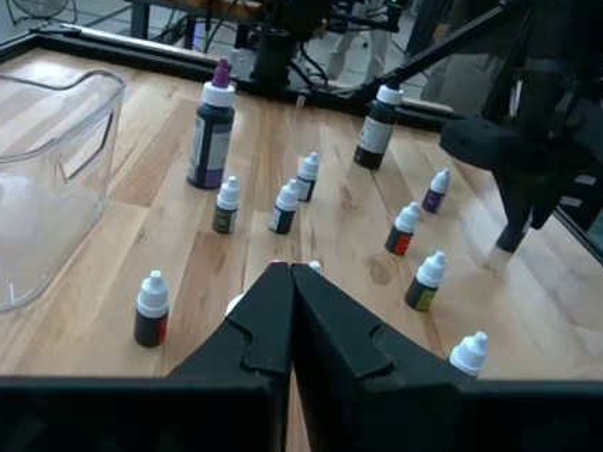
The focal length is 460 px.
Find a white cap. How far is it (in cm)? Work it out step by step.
Pixel: (155, 290)
Edges: (152, 271), (152, 317)
Apparent size = 317 - 271 = 46 px
Actual size ≈ 2.6 cm
Distance from the camera = focal length * actual size / apparent size = 460 * 2.6 / 46 = 26.0 cm
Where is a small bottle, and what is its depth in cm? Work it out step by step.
Pixel: (424, 283)
Edges: (413, 308), (440, 252)
Apparent size = sqrt((440 - 413)^2 + (308 - 252)^2) = 62 px
Actual size ≈ 4.7 cm
Distance from the camera = focal length * actual size / apparent size = 460 * 4.7 / 62 = 34.9 cm
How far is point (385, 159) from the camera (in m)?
0.585
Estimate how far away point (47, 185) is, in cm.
25.9
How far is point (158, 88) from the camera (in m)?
0.654
